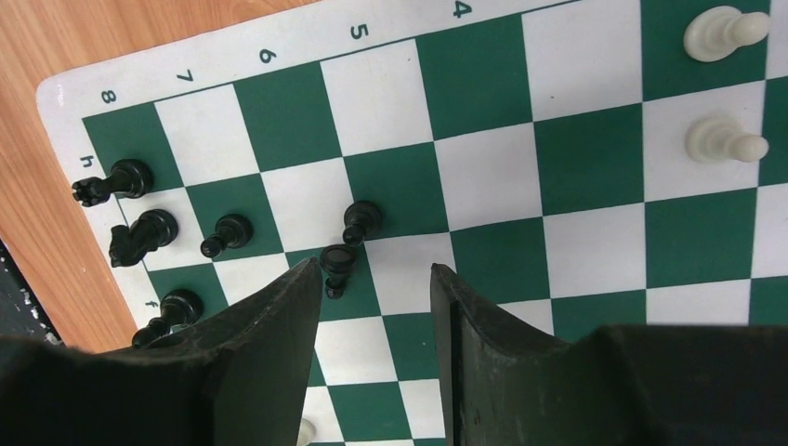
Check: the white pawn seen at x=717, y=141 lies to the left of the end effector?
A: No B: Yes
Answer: A
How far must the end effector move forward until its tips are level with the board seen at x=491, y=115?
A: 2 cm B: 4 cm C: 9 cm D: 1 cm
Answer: B
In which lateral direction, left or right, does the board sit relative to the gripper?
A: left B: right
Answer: B
